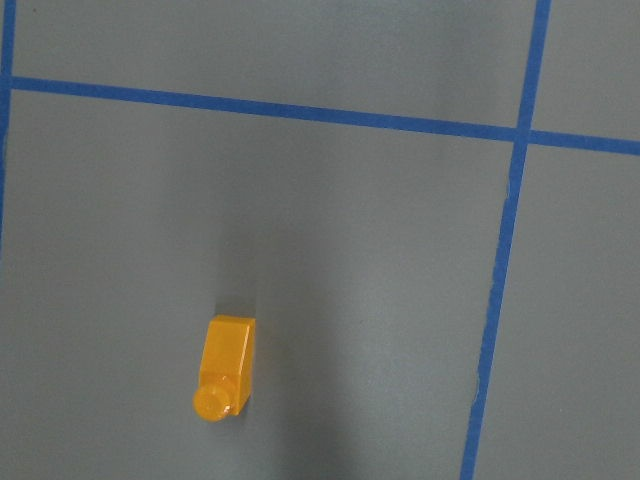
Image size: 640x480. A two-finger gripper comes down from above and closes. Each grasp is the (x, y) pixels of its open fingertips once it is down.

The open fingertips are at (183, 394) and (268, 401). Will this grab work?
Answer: Yes

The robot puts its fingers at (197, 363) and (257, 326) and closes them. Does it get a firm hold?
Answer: No

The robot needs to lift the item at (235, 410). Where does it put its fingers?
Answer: [[191, 360], [260, 367]]

